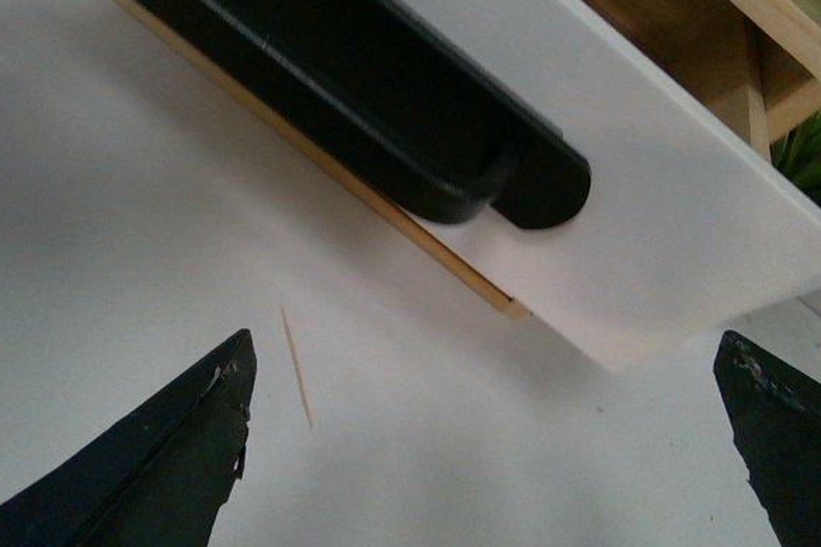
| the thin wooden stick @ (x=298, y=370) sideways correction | Left: 67 millimeters |
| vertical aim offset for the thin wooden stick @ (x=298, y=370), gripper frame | Down: 114 millimeters |
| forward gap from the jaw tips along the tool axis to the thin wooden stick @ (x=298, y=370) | 106 millimeters |
